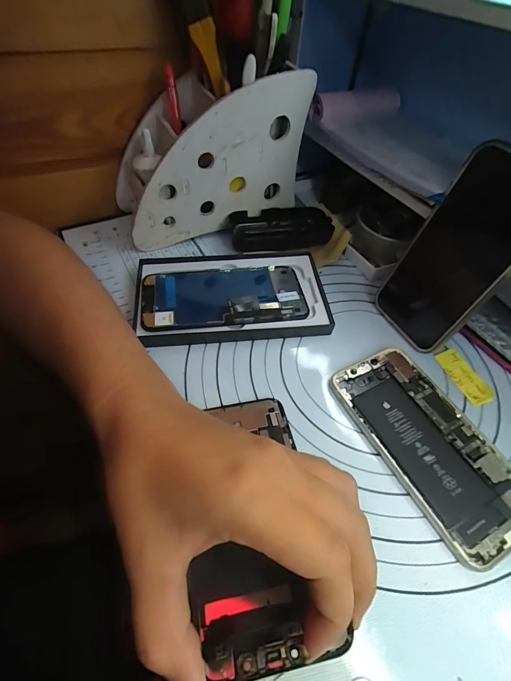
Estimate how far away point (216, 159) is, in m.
0.30
